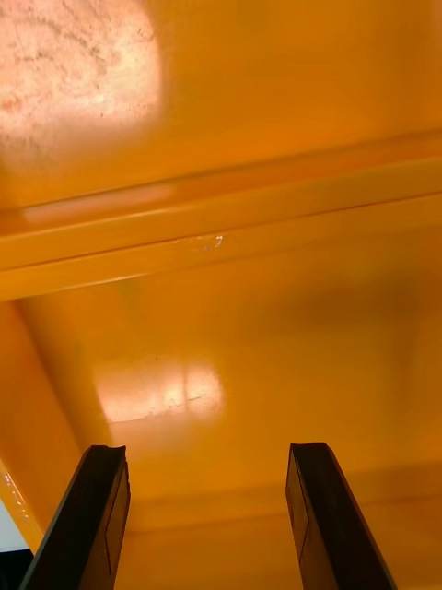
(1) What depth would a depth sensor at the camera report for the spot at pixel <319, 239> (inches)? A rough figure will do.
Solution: about 6 in
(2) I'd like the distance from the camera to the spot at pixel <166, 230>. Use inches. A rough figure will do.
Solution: about 6 in
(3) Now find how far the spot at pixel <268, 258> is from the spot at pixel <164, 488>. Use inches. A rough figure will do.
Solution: about 9 in
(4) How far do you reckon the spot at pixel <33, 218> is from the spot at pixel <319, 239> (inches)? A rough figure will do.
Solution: about 6 in
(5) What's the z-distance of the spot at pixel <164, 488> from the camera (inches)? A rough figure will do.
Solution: about 12 in
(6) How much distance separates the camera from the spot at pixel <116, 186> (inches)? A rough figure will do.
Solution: about 8 in
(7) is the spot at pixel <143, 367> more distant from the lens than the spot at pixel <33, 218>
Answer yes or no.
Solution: yes
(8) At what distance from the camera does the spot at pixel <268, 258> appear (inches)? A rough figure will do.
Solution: about 9 in
